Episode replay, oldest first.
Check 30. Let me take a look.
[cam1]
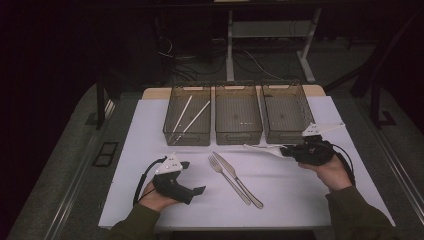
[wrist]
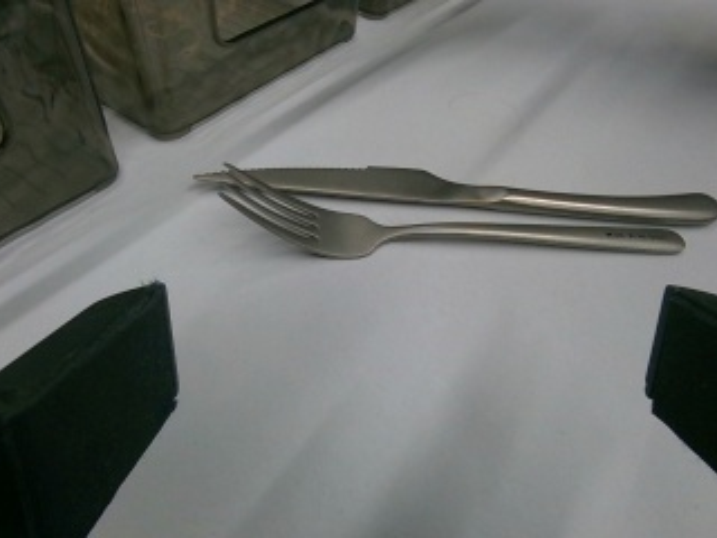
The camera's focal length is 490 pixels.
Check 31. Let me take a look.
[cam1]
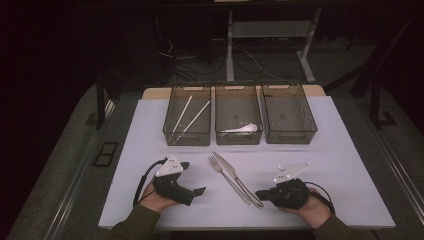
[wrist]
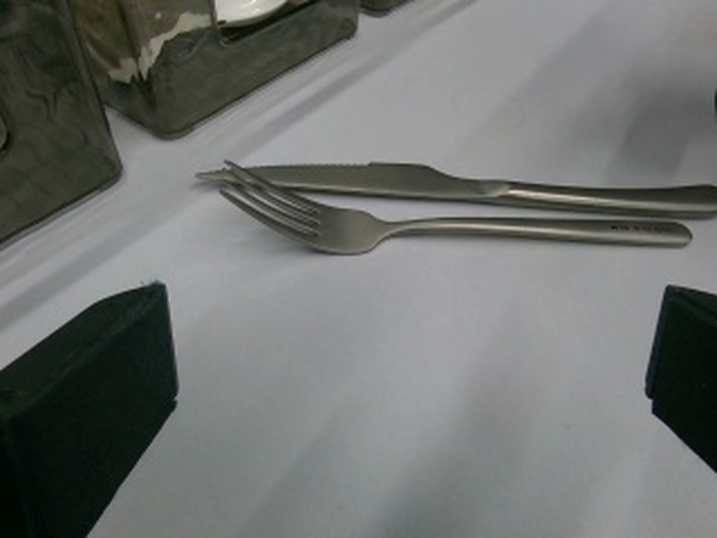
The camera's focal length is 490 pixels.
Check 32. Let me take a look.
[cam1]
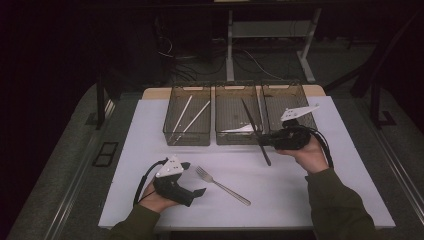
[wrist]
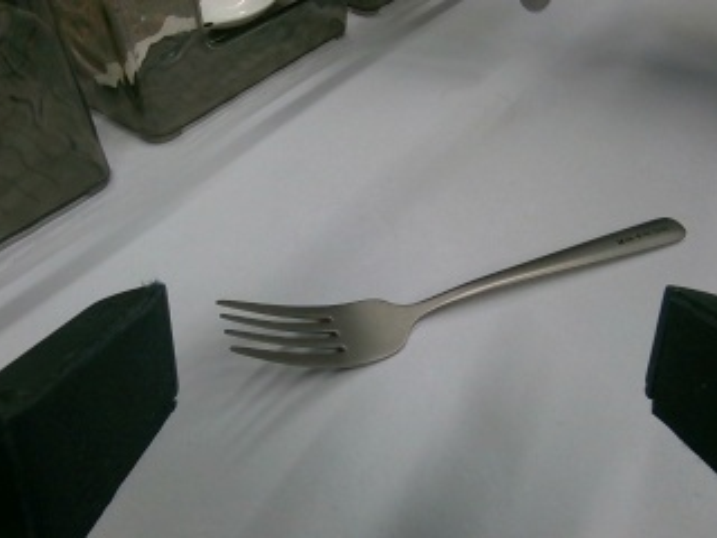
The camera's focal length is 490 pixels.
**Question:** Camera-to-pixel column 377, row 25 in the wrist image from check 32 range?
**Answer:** Around 30.7 cm.

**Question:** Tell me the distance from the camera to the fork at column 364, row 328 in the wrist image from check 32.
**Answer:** Estimated at 16.5 cm.

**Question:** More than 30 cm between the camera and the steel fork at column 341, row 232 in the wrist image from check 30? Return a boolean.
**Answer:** False

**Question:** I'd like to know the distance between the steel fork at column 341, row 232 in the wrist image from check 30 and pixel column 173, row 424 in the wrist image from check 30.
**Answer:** Just about 9.0 cm.

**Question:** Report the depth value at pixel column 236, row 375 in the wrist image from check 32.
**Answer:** The camera is 15.1 cm from pixel column 236, row 375 in the wrist image from check 32.

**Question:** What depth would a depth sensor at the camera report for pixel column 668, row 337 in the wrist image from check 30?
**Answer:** I'd estimate 7.7 cm.

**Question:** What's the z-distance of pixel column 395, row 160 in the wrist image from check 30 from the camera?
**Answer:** Somewhere near 22.5 cm.

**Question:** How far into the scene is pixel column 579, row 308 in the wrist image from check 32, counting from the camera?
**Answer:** About 17.7 cm.

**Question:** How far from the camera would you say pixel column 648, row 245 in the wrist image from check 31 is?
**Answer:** Around 20.0 cm.

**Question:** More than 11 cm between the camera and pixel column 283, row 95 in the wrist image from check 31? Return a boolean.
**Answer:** True

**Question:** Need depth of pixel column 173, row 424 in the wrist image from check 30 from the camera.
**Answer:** 14.0 cm or so.

